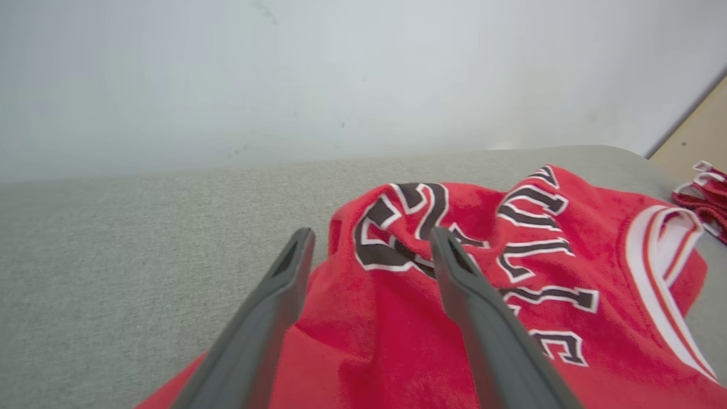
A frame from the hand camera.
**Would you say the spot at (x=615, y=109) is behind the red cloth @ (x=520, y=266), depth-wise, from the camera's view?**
yes

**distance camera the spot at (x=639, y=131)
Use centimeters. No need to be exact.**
The camera is 95 cm from the spot at (x=639, y=131).

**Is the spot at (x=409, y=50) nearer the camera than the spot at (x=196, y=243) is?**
no

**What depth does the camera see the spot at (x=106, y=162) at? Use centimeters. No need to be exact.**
The spot at (x=106, y=162) sits about 46 cm away.

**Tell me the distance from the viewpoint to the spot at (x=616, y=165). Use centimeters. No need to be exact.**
It's about 43 cm away.

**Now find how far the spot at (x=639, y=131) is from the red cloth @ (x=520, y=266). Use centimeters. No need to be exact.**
About 121 cm, straight-line.

